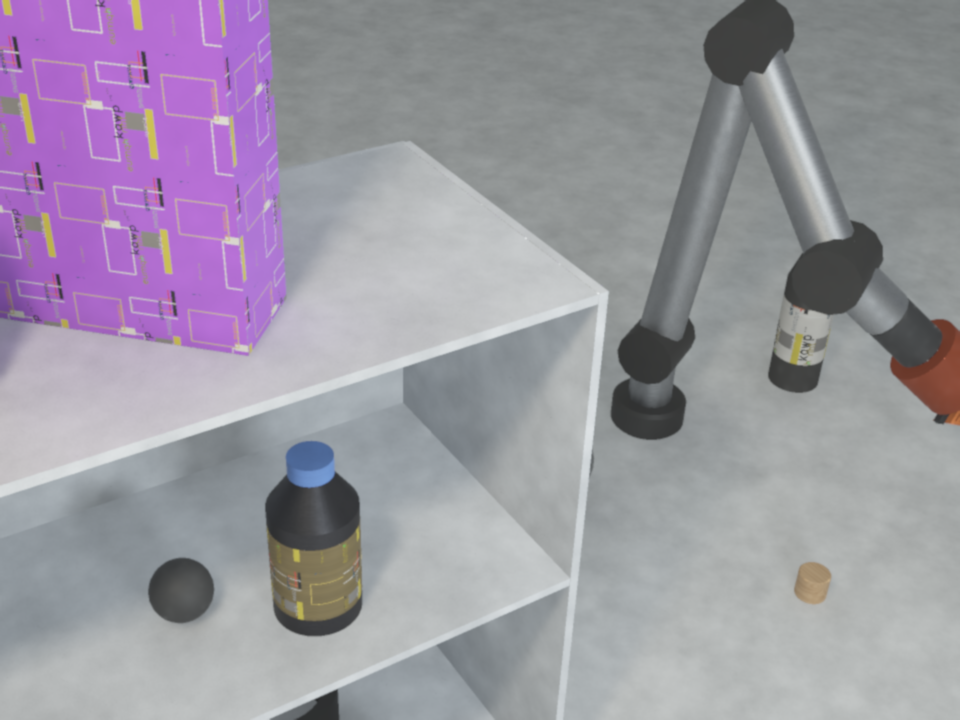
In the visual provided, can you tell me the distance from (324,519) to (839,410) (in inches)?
33.81

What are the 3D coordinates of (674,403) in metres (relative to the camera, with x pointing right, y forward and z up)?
(0.218, 1.412, -0.049)

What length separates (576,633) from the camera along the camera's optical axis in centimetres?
116.9

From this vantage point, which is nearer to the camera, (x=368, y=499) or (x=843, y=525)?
(x=368, y=499)

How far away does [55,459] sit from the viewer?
61.1cm

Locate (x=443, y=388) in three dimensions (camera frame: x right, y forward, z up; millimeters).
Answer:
(-28, 977, -22)

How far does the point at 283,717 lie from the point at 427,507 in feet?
0.86

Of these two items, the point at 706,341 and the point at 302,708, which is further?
the point at 706,341

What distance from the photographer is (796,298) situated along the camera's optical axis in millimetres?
1434

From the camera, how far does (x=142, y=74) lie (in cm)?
60.6

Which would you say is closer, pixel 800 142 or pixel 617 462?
pixel 800 142

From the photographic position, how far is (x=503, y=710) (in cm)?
105.4

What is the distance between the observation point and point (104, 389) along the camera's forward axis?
2.164 feet

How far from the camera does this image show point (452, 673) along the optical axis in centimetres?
111.6

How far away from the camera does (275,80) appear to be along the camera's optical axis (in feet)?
7.30

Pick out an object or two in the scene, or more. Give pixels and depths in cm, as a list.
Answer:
- ball (181, 590): 81.5 cm
- bottle (314, 544): 78.8 cm

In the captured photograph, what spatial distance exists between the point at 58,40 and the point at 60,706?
1.349 feet

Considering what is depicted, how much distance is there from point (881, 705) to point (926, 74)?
61.90 inches
